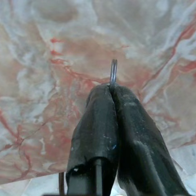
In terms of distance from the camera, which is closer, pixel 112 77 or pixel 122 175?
pixel 122 175

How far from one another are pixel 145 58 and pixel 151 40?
38 millimetres

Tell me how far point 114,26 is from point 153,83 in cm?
16.7

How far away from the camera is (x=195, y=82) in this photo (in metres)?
0.40

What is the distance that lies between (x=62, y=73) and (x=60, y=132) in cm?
17.0

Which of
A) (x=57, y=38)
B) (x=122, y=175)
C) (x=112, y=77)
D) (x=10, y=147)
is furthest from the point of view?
(x=10, y=147)

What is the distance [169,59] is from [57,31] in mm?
234

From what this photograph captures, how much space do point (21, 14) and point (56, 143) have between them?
1.046ft

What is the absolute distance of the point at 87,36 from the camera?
288 millimetres

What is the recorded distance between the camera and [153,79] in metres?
0.37

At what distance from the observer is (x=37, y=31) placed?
269 millimetres

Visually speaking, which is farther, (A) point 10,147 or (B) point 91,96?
(A) point 10,147

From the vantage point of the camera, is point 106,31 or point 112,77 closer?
point 112,77

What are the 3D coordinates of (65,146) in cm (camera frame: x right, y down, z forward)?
(-9.3, 13.4, 46.0)

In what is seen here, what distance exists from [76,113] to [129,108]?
1.092 ft

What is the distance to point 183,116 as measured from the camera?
18.83 inches

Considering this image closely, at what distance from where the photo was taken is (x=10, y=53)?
284 millimetres

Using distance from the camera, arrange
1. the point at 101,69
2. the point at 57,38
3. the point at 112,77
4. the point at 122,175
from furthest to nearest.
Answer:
the point at 101,69 > the point at 57,38 > the point at 112,77 > the point at 122,175

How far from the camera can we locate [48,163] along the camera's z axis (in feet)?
1.65

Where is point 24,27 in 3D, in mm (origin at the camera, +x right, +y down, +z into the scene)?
(-118, -113, 262)

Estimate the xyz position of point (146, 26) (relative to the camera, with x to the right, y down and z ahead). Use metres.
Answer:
(0.089, -0.130, 0.295)

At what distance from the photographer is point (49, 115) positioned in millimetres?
383

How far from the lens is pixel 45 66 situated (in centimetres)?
30.8
